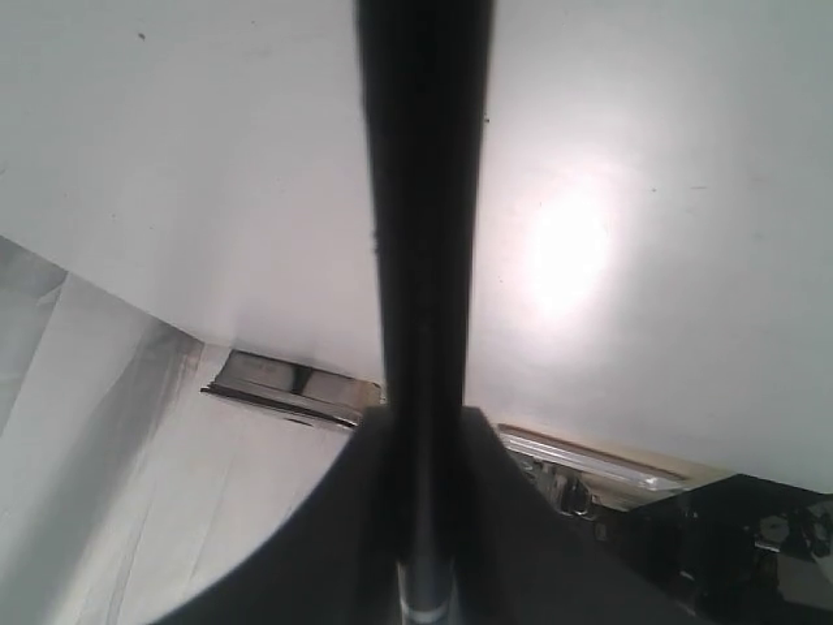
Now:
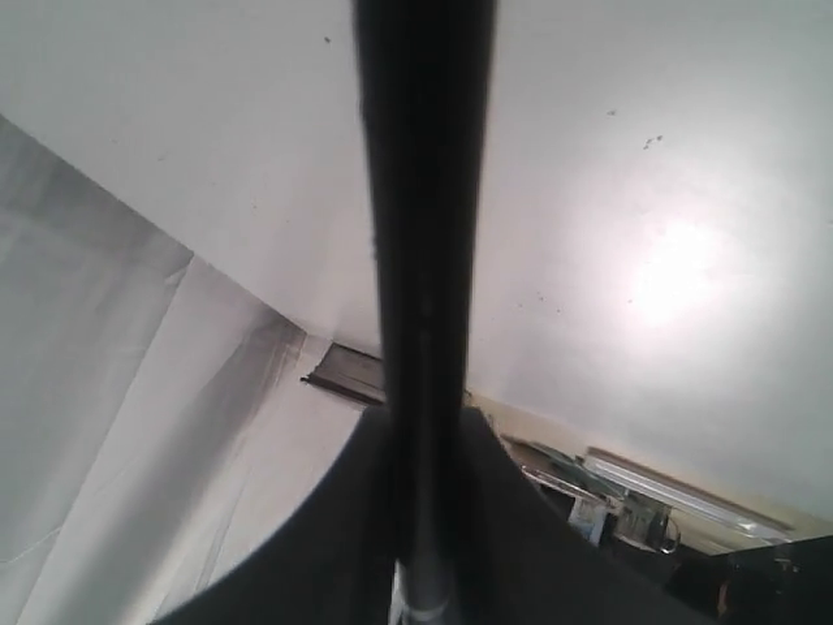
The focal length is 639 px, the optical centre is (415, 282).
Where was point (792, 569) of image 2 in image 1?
[692, 515]
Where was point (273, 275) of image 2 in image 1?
[156, 285]
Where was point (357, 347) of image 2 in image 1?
[259, 351]
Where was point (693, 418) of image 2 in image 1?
[583, 387]
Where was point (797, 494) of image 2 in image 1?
[686, 446]
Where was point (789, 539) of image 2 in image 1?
[687, 488]
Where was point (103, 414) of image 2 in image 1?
out of view
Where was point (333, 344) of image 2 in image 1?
[233, 351]
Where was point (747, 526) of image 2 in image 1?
[650, 481]
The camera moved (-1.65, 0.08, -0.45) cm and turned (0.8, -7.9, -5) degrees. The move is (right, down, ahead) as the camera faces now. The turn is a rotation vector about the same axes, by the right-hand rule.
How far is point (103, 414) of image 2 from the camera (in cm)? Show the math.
In image 1: out of view, so can't triangulate
Depth ≈ 72.6 cm
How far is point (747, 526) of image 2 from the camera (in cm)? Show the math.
In image 1: (650, 481)
Lens distortion: small
Without the rotation = (650, 481) rotated by (-0.8, 7.9, 5) degrees = (737, 529)
Shift in x = 737 - 747 = -10 px
Pixels from centre = 737 - 415 = 322 px
Depth = (focal length * move right - pixels from centre * move ahead) / shift = (639 * (-1.65) - 322 * (-0.45)) / (-10) = (-1054.35 - (-144.9)) / (-10) = -909.45 / (-10) = 90.9 cm
